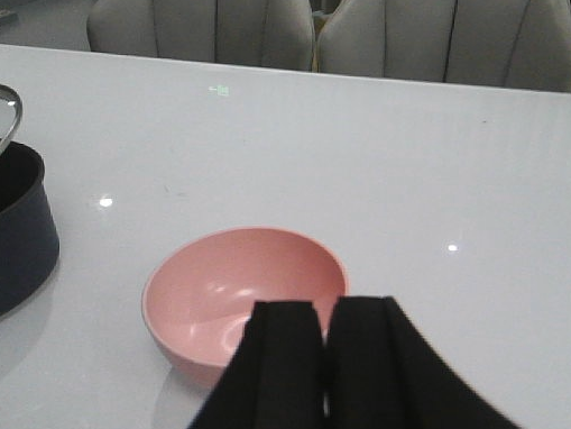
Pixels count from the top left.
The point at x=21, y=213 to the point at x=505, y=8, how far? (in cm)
90.7 cm
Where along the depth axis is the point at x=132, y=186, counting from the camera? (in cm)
59.8 cm
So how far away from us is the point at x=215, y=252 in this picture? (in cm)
41.7 cm
